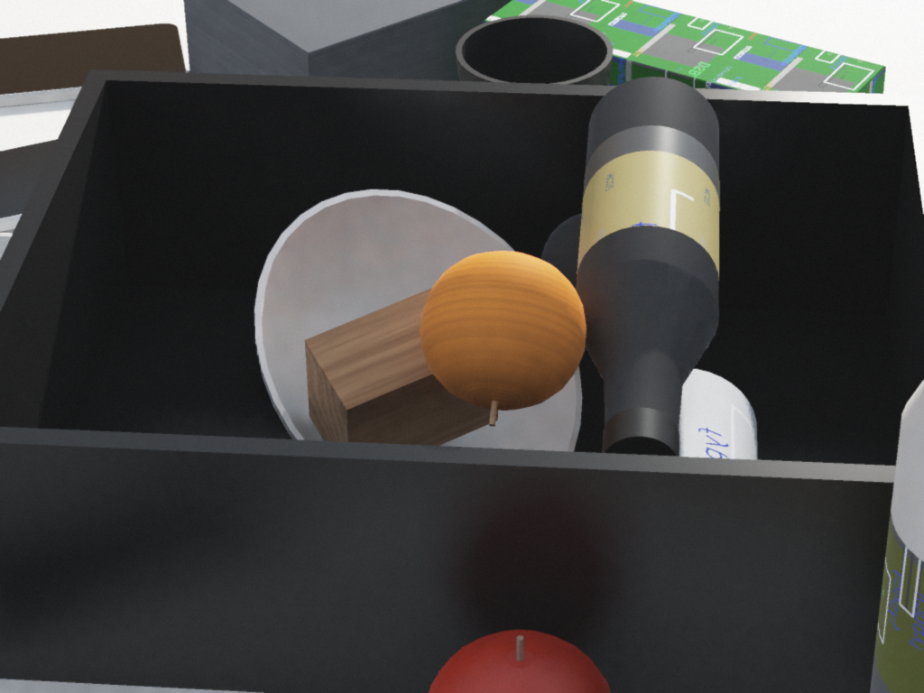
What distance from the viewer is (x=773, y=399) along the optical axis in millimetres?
1105

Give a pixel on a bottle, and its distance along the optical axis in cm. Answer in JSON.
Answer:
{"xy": [649, 255], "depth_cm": 96.2}

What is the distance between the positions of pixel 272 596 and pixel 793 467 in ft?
0.69

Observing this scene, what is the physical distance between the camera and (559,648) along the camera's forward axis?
34.34 inches

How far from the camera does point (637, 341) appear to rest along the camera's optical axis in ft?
3.08

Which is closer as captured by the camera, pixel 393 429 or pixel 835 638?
pixel 835 638

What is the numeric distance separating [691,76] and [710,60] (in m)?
0.02

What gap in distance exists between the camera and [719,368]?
112.7 centimetres

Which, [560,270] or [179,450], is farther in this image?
[560,270]

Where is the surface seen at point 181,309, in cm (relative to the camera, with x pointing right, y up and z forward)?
(-14.0, 1.8, 117.5)

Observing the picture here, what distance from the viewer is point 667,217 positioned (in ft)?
3.23

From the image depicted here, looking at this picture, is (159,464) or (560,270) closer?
(159,464)

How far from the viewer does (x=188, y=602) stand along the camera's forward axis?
92.4 cm

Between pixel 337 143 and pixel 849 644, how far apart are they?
1.235ft

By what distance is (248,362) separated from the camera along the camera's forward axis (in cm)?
113.6

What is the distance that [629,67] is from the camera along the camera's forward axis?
1245 millimetres

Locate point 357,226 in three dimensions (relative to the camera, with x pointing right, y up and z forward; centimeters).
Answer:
(-4.7, 5.4, 106.3)

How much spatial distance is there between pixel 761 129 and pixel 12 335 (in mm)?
366
